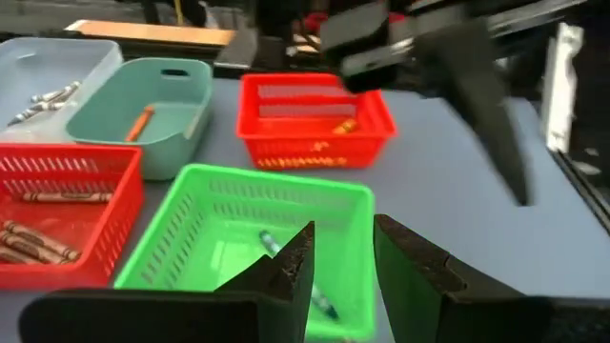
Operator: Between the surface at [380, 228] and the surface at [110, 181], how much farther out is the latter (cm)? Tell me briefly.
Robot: I'd say 19.1 centimeters.
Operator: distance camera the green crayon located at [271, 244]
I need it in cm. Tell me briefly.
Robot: Looks like 26.0 centimeters.
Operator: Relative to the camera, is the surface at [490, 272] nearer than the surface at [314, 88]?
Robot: Yes
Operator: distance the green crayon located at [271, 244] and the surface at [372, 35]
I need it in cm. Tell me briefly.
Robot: roughly 18.4 centimeters
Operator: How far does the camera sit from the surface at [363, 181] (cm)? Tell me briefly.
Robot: About 32.4 centimeters.
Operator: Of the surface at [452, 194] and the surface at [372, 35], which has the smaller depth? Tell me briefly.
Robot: That's the surface at [372, 35].
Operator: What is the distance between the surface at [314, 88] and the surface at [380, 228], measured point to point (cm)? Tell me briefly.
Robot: Straight line: 33.0 centimeters.
